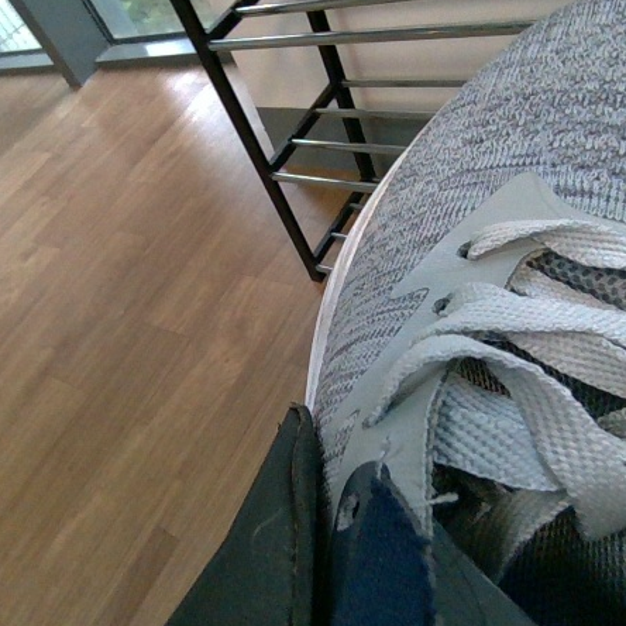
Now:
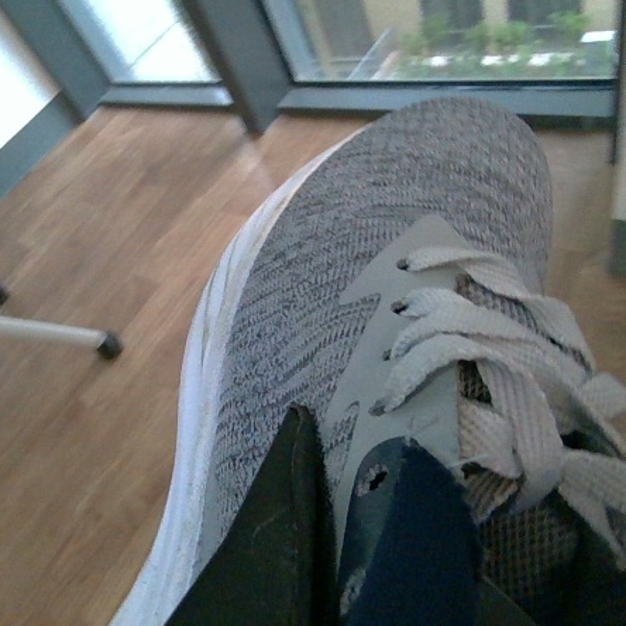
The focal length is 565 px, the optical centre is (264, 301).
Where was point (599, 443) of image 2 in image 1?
on the gripper
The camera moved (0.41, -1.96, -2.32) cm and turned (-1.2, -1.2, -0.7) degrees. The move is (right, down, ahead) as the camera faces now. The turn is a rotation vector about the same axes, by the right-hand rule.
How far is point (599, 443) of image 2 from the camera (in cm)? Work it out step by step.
In image 1: it moves with the camera, so can't triangulate
Estimated depth: about 8.0 cm
